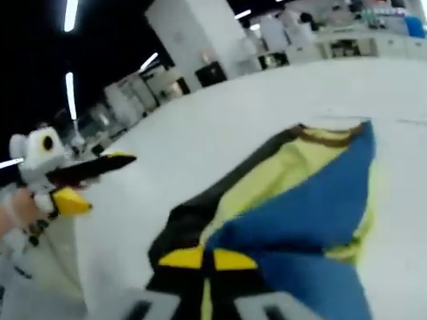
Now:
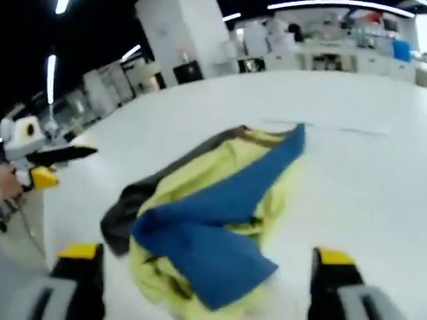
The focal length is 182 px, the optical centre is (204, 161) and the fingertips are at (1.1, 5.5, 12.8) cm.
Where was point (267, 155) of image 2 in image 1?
[341, 157]
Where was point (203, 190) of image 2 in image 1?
[279, 208]
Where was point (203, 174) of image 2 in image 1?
[270, 187]
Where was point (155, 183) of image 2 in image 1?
[213, 202]
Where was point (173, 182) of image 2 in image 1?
[237, 200]
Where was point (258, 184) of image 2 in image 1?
[349, 196]
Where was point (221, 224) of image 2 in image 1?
[319, 250]
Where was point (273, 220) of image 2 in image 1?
[367, 237]
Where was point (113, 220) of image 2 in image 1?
[163, 250]
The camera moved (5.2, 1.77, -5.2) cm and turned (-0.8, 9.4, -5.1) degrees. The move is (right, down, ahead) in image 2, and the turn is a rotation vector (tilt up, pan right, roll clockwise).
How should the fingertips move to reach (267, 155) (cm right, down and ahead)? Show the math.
In image 1: (341, 157)
Lens distortion: too large to triangulate
Depth ≈ 26.0 cm
Right of the camera ≈ 9.4 cm
Down from the camera ≈ -1.0 cm
Offset = (right, down, depth) - fingertips = (9.4, -1.0, 26.0) - (1.1, 5.5, 12.8) = (8.3, -6.5, 13.2) cm
Between the fingers? no
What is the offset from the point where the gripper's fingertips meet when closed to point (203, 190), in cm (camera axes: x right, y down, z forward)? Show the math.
In image 1: (279, 208)
Lens distortion: too large to triangulate
Depth ≈ 22.4 cm
Right of the camera = (x - centre x) * depth / focal length = (203 - 204) * 22.4 / 182 = -0.1 cm
Down from the camera = (y - centre y) * depth / focal length = (190 - 161) * 22.4 / 182 = 3.6 cm
Offset = (right, down, depth) - fingertips = (-0.1, 3.6, 22.4) - (1.1, 5.5, 12.8) = (-1.2, -1.9, 9.6) cm
Between the fingers? no
